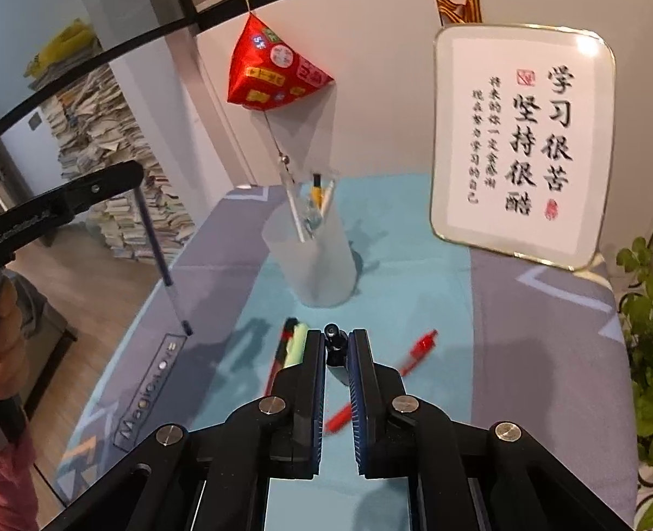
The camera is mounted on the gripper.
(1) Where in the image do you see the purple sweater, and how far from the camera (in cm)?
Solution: I can't spot any purple sweater.
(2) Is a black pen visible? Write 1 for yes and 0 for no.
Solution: 1
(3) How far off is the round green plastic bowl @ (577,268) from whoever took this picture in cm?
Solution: I'd need a view that shows the round green plastic bowl, and this one doesn't.
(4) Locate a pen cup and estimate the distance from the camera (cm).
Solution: (309,256), 29.8 centimetres
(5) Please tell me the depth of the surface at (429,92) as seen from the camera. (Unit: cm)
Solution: ~55.2 centimetres
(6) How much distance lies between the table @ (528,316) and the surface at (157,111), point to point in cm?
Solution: ~86.0 centimetres
